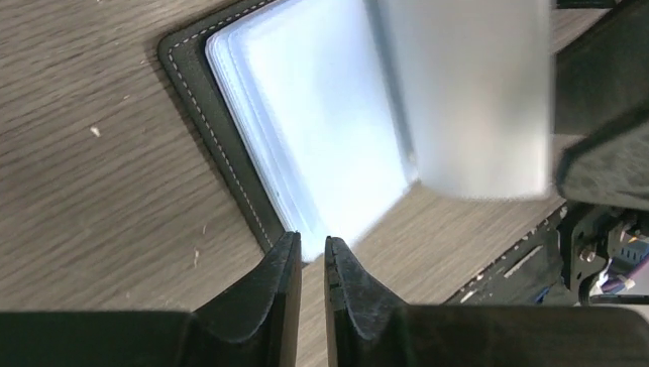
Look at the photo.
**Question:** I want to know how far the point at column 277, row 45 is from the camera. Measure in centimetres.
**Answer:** 13.8

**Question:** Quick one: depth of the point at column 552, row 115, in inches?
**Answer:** 6.5

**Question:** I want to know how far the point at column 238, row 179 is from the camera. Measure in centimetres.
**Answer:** 15.4

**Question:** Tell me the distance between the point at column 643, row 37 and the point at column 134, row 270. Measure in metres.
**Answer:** 0.192

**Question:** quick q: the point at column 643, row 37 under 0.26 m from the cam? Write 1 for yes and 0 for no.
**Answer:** 1

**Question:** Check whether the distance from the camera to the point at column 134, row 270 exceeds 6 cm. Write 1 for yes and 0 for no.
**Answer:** 1

